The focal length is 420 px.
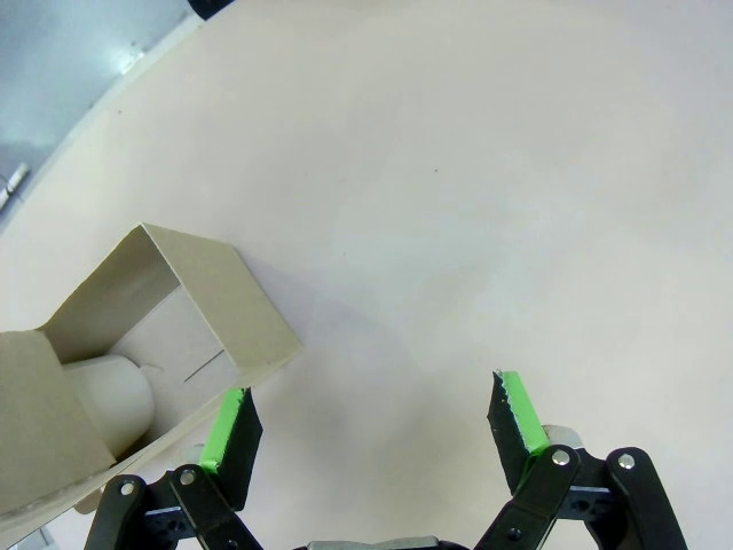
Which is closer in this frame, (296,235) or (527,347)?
(527,347)

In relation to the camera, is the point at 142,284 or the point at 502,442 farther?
the point at 142,284

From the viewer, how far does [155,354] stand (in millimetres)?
263

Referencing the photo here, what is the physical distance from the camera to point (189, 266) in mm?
179

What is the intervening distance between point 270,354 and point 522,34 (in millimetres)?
262

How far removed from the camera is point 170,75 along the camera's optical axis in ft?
0.910

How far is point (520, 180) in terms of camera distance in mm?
234

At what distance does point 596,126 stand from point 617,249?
0.266 feet

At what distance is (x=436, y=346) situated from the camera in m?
0.236

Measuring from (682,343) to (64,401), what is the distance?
1.161 ft

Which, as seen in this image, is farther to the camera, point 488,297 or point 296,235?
point 296,235

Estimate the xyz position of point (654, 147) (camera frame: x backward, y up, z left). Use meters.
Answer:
(-0.221, 0.090, -0.193)

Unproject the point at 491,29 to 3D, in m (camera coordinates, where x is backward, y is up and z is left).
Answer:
(-0.243, 0.175, -0.087)

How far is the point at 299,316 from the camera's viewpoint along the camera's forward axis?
9.83 inches

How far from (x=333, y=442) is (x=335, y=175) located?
0.165m

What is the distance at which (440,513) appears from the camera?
22.8 cm

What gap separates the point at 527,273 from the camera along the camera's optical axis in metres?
0.230

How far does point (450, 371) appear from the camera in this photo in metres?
0.234

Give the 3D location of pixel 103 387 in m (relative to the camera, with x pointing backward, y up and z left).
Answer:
(-0.209, -0.064, 0.158)

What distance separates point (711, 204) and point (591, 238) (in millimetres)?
107

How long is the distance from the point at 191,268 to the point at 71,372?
0.340 feet
